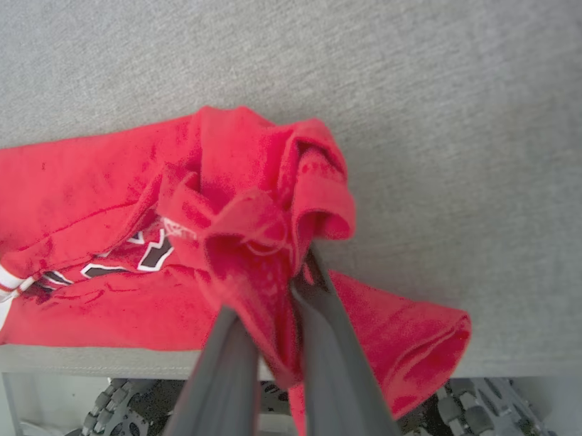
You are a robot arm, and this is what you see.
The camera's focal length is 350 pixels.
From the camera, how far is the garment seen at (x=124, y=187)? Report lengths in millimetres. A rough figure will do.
181 mm.
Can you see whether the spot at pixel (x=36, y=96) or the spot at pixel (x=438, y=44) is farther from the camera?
The spot at pixel (x=36, y=96) lies farther out.
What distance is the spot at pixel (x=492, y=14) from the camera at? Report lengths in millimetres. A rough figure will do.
I'd estimate 123 mm.
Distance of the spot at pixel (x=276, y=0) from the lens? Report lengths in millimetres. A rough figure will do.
Its depth is about 153 mm.
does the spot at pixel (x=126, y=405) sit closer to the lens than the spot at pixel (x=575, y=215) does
no
